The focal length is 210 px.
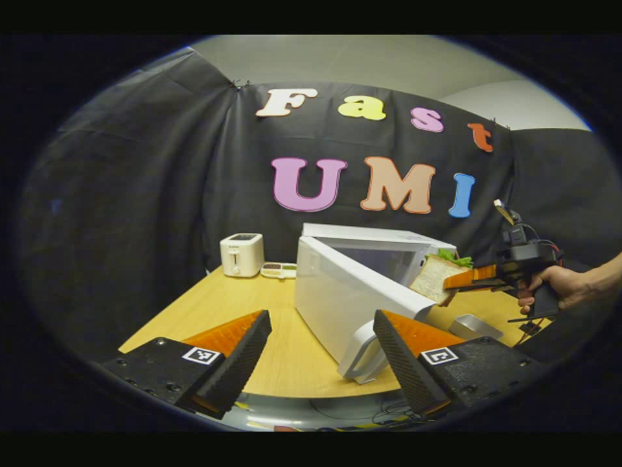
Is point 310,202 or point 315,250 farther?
point 310,202

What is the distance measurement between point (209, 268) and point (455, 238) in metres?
1.156

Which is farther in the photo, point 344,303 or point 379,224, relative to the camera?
point 379,224

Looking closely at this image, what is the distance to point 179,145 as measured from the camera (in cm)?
58.0

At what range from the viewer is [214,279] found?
661mm

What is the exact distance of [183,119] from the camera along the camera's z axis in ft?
1.803

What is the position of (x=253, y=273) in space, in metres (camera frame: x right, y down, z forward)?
(-0.204, 0.157, 0.694)

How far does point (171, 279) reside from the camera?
65.2cm

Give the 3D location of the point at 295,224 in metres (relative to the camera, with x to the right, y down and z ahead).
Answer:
(-0.062, -0.041, 0.841)

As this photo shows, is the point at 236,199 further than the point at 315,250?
Yes

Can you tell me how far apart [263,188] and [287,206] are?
130 mm

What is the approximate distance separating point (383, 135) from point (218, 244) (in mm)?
884

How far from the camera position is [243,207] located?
81.3 cm

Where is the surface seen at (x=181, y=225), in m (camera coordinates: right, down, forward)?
(-0.501, -0.038, 0.690)

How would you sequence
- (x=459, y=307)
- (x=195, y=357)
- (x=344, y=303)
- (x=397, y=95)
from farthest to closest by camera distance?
1. (x=397, y=95)
2. (x=459, y=307)
3. (x=344, y=303)
4. (x=195, y=357)

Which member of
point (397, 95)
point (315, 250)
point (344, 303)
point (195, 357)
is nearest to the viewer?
point (195, 357)

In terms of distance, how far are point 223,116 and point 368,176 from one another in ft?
2.339

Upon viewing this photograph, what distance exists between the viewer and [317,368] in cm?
29.5

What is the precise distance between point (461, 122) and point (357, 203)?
82.1 cm

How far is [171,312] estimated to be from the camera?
1.314 feet

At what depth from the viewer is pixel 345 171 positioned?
0.797 m

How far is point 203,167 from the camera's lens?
29.01 inches

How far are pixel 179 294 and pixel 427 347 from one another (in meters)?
0.890
